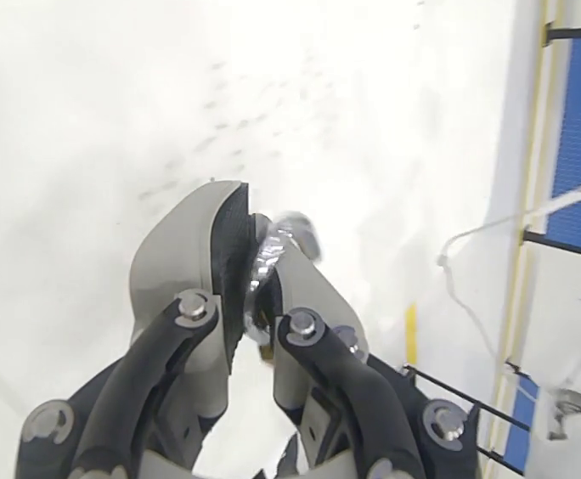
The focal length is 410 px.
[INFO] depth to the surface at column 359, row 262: 35.3 cm
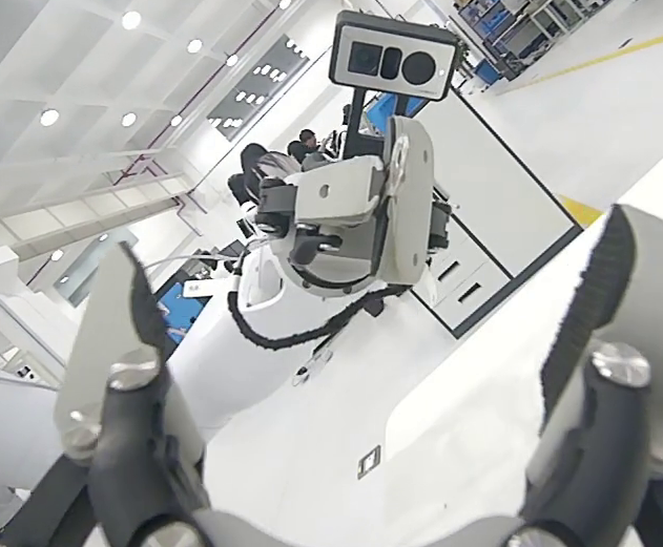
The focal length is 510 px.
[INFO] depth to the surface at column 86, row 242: 572.8 cm
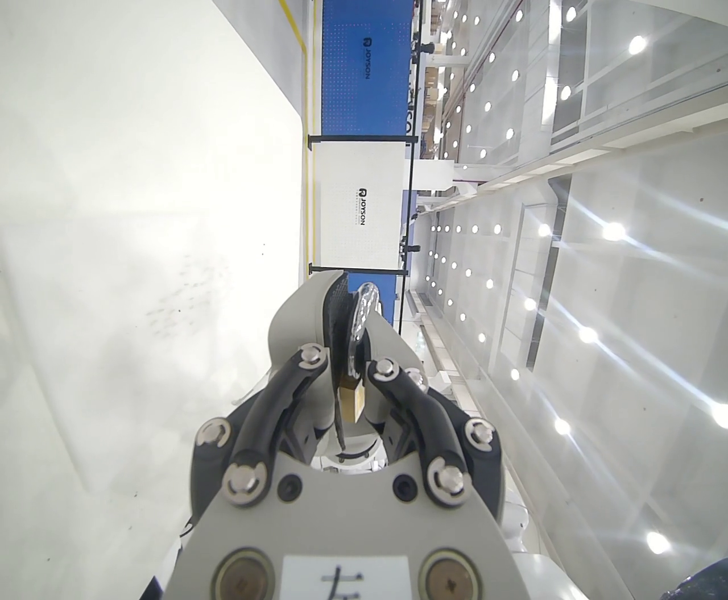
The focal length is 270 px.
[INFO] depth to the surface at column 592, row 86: 318.6 cm
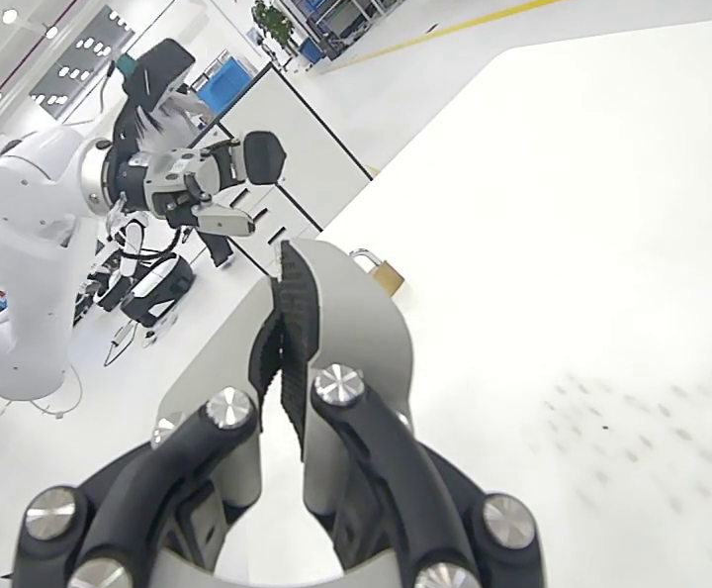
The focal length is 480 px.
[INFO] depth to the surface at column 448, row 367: 36.9 cm
